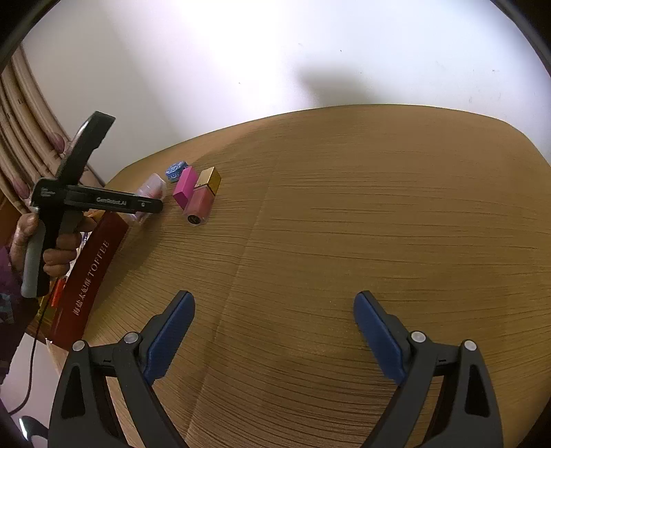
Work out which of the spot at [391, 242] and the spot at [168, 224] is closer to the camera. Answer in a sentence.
The spot at [391, 242] is closer.
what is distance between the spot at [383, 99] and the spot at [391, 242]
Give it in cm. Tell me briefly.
Just about 32.6 centimetres.
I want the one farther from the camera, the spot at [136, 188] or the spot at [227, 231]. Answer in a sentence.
The spot at [136, 188] is deeper.
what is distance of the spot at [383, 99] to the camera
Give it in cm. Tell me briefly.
Roughly 30.8 centimetres.
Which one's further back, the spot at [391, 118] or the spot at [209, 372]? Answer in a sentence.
It would be the spot at [391, 118].
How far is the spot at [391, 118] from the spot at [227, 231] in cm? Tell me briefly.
Roughly 30.3 centimetres in a straight line.
